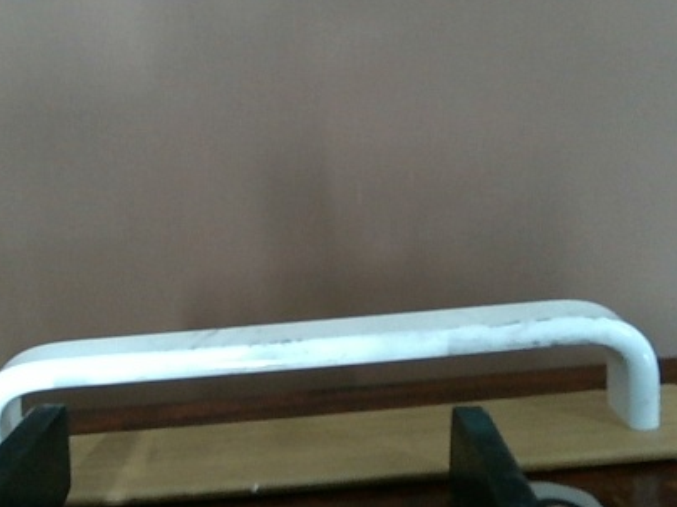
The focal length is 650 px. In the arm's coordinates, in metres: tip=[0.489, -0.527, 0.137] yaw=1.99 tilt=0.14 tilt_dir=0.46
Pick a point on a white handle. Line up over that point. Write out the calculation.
White handle: pixel (314, 347)
Spot straight below the gripper: (276, 261)
Offset right in the image ≈ 0.014 m
Offset up in the image ≈ 0.021 m, after correcting for the viewing angle (in raw pixels, the point is below the landing spot)
Image right, in the arm's axes = (cos(yaw), sin(yaw)) = (cos(1.99), sin(1.99)) = (-0.407, 0.913)
Image up, in the arm's axes = (-sin(yaw), cos(yaw)) = (-0.913, -0.407)
Move = offset right * image right + offset up * image up = 0.014 * (-0.407, 0.913) + 0.021 * (-0.913, -0.407) = (-0.025, 0.004) m
Goal = tip + move = (0.489, -0.527) + (-0.025, 0.004) = (0.464, -0.523) m
Distance to move = sqrt((-0.025)^2 + 0.004^2) = 0.025 m
Lined up before the move (within 0.02 m)? 0.025 >= 0.02, so no
